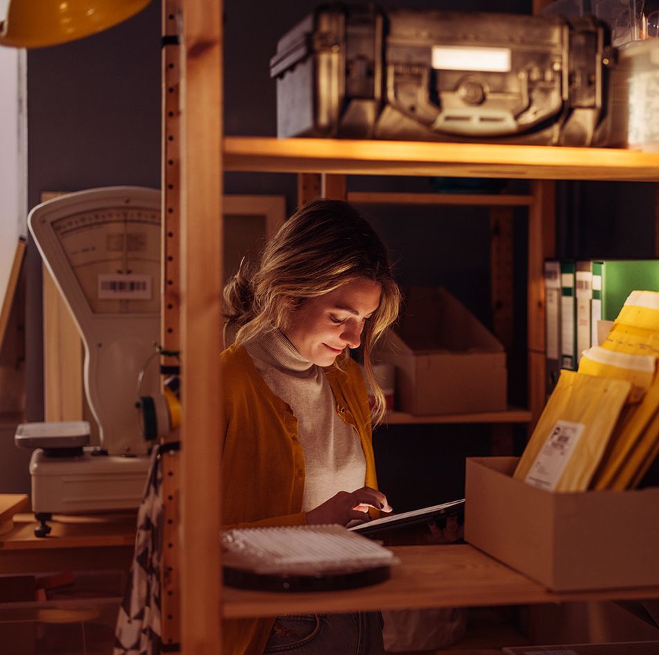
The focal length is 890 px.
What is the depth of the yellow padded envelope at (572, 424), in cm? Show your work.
Edges: (600, 377), (546, 490)
Physical span: about 15.7 cm
Span in the image = sqrt((600 - 546)^2 + (490 - 377)^2) = 125 px
Depth = focal length * physical span / span in the image = 890 * 15.7 / 125 = 111.8 cm
